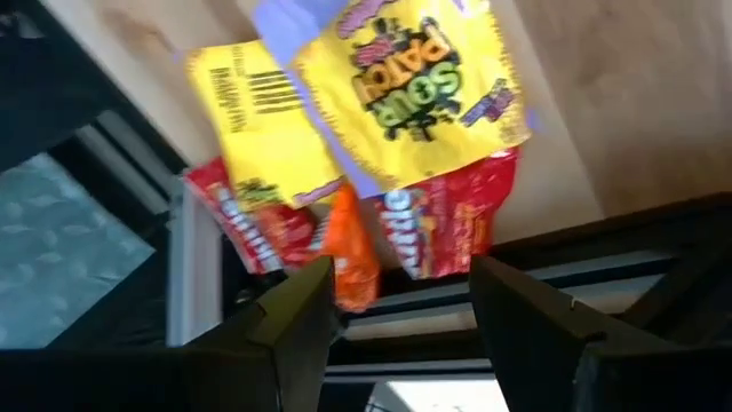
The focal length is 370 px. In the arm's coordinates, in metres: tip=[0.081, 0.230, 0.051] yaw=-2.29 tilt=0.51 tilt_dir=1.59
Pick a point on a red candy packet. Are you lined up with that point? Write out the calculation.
Red candy packet: at (436, 213)
Going straight down, the gripper lands at: (447, 182)
Error right in the image ≈ -0.002 m
Error up in the image ≈ -0.015 m
Image right, in the arm's axes = (cos(yaw), sin(yaw)) = (cos(-2.29), sin(-2.29)) = (-0.659, -0.752)
Image up, in the arm's axes = (-sin(yaw), cos(yaw)) = (0.752, -0.659)
Move = error right · image right + error up · image up = -0.002 · (-0.659, -0.752) + (-0.015) · (0.752, -0.659) = (-0.010, 0.011) m
Target = tip + move = (0.081, 0.230) + (-0.010, 0.011) = (0.071, 0.241) m
Distance to move = √((-0.010)² + 0.011²) = 0.015 m
Lined up (within 0.02 m)? 0.015 < 0.02, so yes
